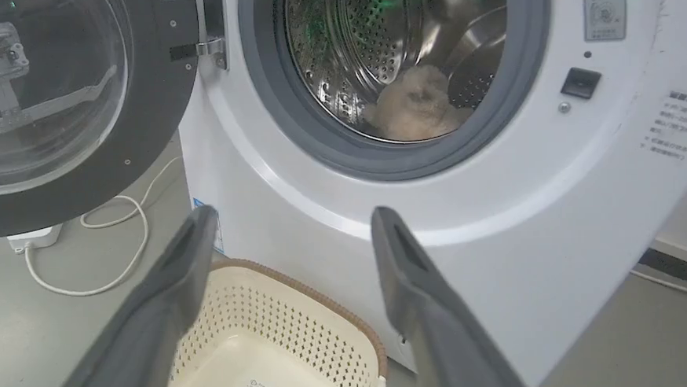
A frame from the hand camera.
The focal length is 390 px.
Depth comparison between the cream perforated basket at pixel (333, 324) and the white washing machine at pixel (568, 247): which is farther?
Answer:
Comparing the cream perforated basket at pixel (333, 324) with the white washing machine at pixel (568, 247), the object at greater depth is the cream perforated basket.
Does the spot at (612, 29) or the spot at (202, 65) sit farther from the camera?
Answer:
Given the spot at (612, 29) and the spot at (202, 65), the farther one from the lens is the spot at (202, 65).
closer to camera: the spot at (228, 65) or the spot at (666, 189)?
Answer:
Between the spot at (666, 189) and the spot at (228, 65), the nearer to the camera turns out to be the spot at (666, 189).
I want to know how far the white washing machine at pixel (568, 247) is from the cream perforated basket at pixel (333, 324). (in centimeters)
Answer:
The white washing machine at pixel (568, 247) and the cream perforated basket at pixel (333, 324) are 30.2 cm apart.
